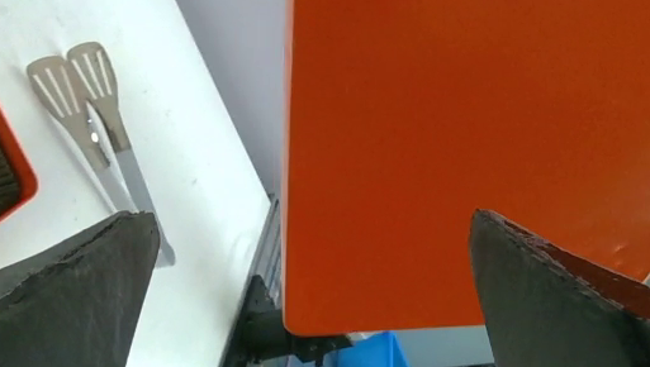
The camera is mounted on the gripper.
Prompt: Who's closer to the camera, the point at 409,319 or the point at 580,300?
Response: point at 580,300

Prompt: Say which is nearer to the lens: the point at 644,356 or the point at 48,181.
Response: point at 644,356

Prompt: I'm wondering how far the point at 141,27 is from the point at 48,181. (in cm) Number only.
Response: 28.9

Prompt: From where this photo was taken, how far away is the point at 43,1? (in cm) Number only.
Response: 51.3

